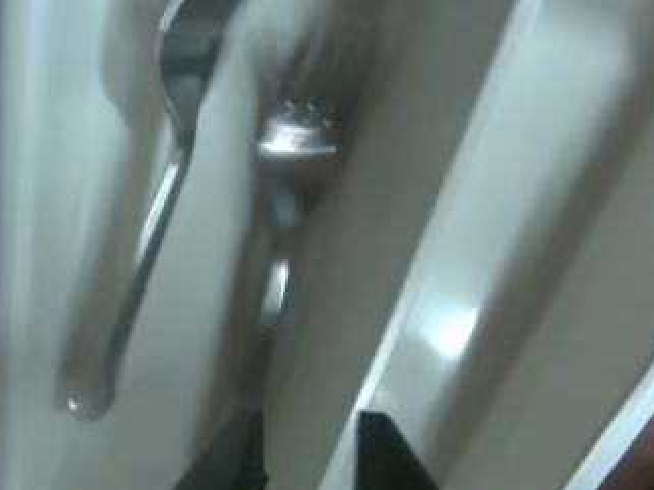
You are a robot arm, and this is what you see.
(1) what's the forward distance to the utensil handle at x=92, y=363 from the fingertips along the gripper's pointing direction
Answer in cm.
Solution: approx. 12 cm
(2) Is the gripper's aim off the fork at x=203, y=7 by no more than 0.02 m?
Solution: no
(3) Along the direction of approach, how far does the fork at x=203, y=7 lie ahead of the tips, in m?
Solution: approx. 0.11 m
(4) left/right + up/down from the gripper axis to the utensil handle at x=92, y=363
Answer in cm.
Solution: 8 cm to the left; 8 cm down
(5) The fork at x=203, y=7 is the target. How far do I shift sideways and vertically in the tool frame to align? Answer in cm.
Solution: 3 cm to the left; 4 cm up
